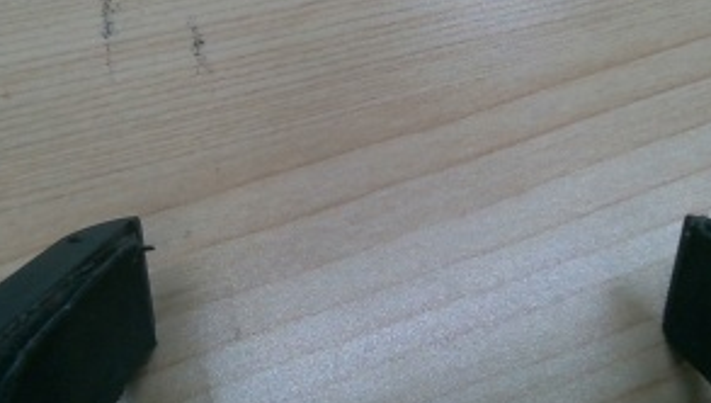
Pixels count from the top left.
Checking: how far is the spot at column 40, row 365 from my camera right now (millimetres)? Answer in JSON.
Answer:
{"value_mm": 59}
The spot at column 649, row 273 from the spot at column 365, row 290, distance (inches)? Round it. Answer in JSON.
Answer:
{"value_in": 2}
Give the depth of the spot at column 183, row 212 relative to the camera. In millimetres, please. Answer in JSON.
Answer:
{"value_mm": 108}
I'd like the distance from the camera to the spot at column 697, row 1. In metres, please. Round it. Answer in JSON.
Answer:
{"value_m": 0.13}
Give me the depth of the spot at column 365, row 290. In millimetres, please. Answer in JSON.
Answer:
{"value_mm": 100}
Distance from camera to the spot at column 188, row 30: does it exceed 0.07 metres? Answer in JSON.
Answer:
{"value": true}
